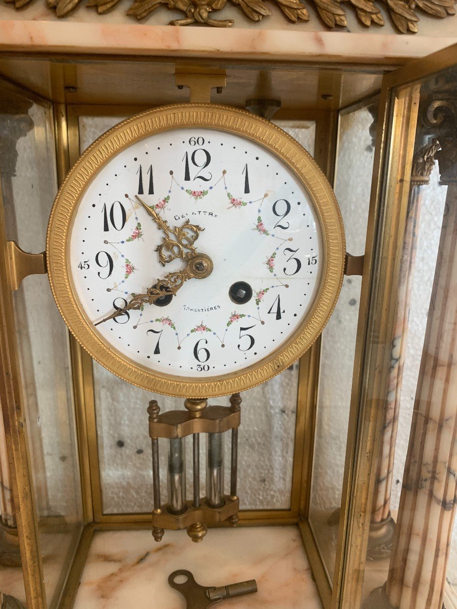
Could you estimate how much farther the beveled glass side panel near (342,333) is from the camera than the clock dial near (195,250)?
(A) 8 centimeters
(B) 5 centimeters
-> B
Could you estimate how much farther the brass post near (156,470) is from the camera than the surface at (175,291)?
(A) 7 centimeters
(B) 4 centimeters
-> B
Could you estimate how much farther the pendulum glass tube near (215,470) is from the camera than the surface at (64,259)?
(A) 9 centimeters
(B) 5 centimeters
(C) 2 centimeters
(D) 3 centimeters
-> B
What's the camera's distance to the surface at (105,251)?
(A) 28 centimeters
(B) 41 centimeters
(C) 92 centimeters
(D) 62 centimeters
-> A
